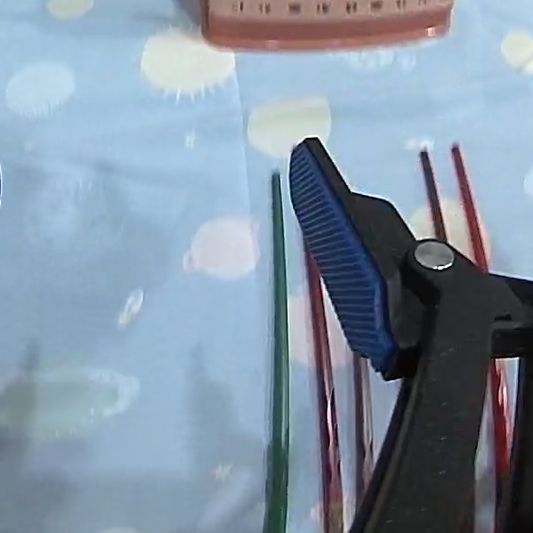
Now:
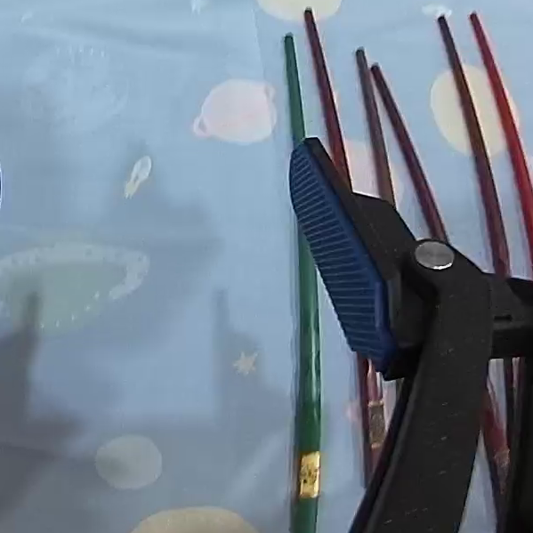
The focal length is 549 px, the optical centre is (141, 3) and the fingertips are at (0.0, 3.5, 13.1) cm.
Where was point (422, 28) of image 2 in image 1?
[404, 162]
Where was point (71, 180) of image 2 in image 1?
[68, 308]
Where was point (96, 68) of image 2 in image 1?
[94, 201]
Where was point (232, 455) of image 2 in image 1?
out of view
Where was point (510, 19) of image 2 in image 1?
[491, 147]
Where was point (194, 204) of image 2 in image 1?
[181, 334]
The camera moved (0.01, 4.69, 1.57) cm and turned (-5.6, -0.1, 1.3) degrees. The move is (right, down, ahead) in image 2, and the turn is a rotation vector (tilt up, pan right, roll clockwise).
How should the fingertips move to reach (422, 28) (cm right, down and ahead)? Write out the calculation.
In image 1: (404, 162)
Lens distortion: too large to triangulate
Estimated depth ≈ 27.5 cm
Right of the camera ≈ 15.5 cm
Down from the camera ≈ 1.4 cm
Offset = (right, down, depth) − fingertips = (15.5, 1.4, 27.5) − (0.0, 3.5, 13.1) = (15.5, -2.1, 14.4) cm
Would closing now pinch that exact spot? no
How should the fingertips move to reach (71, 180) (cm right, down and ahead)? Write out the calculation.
In image 1: (68, 308)
Lens distortion: too large to triangulate
Estimated depth ≈ 23.5 cm
Right of the camera ≈ -3.1 cm
Down from the camera ≈ 7.9 cm
Offset = (right, down, depth) − fingertips = (-3.1, 7.9, 23.5) − (0.0, 3.5, 13.1) = (-3.1, 4.4, 10.4) cm
Would closing now pinch that exact spot? no
